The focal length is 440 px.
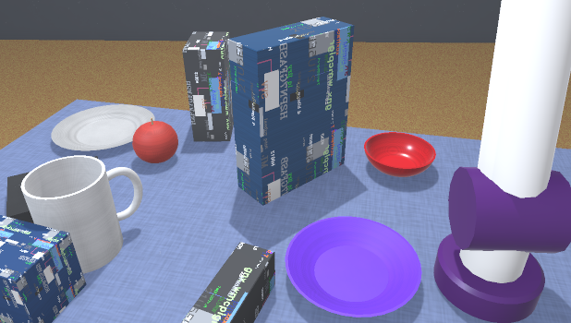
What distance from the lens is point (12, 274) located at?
39.4 centimetres

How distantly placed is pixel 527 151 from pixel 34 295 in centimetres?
45.5

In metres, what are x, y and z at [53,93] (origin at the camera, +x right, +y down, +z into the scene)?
(-1.253, -0.368, 2.380)

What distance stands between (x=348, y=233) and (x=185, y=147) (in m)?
0.324

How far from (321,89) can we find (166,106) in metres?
1.803

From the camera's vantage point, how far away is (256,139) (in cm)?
54.1

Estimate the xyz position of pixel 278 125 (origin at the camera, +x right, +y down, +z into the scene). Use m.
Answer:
(-0.008, -0.044, 0.544)

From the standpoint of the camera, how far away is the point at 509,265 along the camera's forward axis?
0.419 metres

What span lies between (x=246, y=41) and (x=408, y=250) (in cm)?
29.7

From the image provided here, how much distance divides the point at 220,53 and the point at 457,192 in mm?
393

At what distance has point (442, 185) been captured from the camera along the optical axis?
0.627 meters

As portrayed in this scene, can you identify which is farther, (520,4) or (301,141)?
(301,141)

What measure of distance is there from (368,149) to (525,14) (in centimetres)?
34.6

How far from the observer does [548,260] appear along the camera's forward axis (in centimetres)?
50.4

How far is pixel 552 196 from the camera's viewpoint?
1.259 feet

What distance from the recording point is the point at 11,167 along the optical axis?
671 millimetres

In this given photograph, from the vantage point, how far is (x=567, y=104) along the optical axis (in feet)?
7.336

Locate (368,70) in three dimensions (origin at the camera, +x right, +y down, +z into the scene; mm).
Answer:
(503, -554, 2648)

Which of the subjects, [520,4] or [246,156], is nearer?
[520,4]

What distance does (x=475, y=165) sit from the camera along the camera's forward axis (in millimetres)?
668
